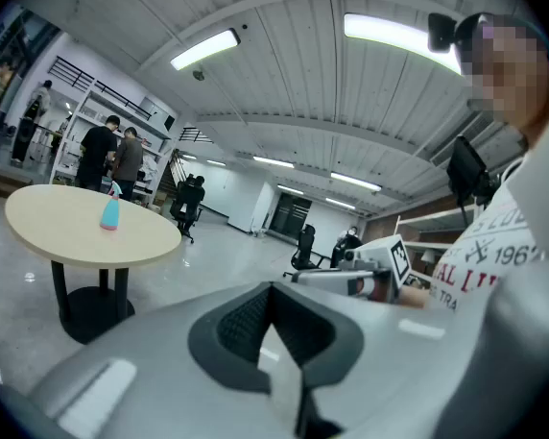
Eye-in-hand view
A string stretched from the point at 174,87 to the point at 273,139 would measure 2666 millimetres.
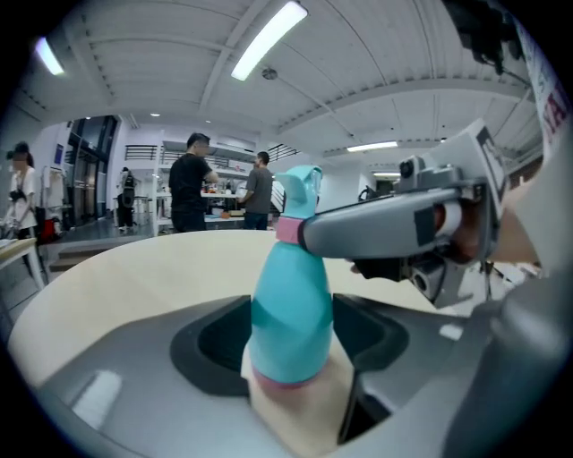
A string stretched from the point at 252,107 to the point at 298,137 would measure 1664 millimetres.
